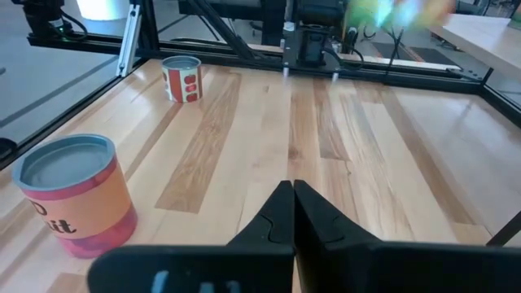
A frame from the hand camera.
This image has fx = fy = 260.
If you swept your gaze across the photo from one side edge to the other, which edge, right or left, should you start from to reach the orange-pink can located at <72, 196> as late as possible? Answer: right
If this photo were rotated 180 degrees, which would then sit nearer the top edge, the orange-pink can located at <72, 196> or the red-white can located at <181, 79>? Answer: the orange-pink can
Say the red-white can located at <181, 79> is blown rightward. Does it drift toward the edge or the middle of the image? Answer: the middle
